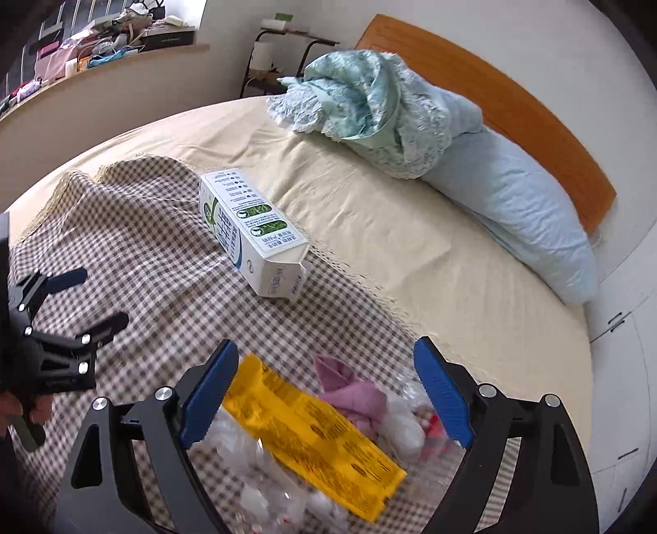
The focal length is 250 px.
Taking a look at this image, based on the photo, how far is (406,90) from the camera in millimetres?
490

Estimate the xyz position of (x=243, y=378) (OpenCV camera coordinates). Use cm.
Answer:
(-7.7, 9.8, 21.1)

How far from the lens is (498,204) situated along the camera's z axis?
0.62 meters

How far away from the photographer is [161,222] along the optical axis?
1.018 feet

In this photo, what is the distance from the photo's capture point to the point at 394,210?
22.68 inches

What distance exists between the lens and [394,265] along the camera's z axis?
18.04 inches

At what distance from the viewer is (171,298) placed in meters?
0.27

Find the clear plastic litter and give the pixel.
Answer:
[263,485]

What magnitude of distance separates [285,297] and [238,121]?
577mm

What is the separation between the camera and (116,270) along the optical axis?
256 millimetres

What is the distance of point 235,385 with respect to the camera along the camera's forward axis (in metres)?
0.20

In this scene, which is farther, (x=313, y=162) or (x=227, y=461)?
(x=313, y=162)

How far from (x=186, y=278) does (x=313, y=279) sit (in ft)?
0.60

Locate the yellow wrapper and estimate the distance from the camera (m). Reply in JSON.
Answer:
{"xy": [316, 436], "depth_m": 0.207}

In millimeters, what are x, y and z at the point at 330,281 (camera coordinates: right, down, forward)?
(5, 14, 382)

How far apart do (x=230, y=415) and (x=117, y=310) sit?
192 mm

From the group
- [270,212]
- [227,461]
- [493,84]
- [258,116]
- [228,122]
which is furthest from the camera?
[493,84]

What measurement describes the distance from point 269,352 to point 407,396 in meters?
0.18

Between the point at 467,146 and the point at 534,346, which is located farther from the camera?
the point at 467,146
